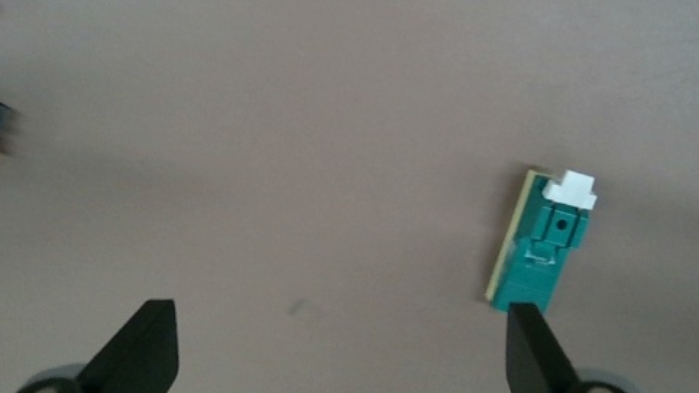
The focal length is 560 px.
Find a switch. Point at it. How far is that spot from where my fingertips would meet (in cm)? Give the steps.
Where the fingertips would meet: at (341, 333), depth ≈ 16.4 cm
Switch: at (546, 244), depth ≈ 46.2 cm
Ahead = object depth - fingertip depth = 46.2 - 16.4 = 29.8 cm
Right of the fingertips ≈ 15.1 cm
Down from the fingertips ≈ 4.0 cm
Straight-line distance = √(ahead² + right² + down²) = √(29.8² + 15.1² + 4.0²) = 33.6 cm
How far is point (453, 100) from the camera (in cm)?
47.3
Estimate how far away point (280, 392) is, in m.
0.500
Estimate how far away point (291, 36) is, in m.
0.457
